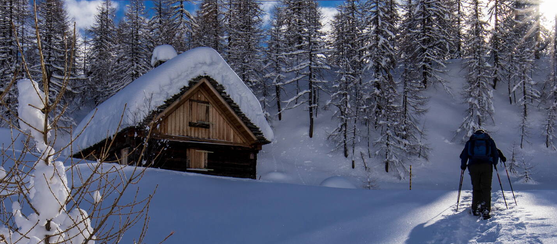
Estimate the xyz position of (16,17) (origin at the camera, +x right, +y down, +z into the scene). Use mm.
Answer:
(-16143, -6425, 27644)

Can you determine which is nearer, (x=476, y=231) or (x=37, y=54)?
(x=476, y=231)

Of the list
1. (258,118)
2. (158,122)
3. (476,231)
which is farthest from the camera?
(258,118)

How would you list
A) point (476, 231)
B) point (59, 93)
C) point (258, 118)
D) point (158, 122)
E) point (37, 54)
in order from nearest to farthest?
point (59, 93)
point (476, 231)
point (158, 122)
point (258, 118)
point (37, 54)

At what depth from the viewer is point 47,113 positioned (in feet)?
8.04

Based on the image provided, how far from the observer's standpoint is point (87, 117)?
20910 millimetres

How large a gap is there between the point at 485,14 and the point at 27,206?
39179 millimetres

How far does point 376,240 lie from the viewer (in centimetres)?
742

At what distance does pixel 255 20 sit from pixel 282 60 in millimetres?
6651

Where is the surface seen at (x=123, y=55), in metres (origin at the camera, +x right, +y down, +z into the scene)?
(-11.75, -5.06, 34.88)

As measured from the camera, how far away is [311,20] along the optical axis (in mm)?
33163

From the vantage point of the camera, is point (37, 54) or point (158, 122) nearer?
point (158, 122)

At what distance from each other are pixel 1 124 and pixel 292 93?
21.3 m

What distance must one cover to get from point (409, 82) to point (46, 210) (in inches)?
1201

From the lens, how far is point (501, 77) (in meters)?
36.8

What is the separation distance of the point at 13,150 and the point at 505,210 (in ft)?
28.3

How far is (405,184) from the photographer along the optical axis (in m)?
27.8

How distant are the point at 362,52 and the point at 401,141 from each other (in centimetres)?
676

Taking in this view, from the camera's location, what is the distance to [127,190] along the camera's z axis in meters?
8.79

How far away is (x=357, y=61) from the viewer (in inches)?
1258

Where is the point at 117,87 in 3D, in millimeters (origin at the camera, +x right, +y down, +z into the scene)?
(-11652, -2478, 33373)

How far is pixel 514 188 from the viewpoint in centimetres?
2276

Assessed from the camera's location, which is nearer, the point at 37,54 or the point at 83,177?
the point at 83,177
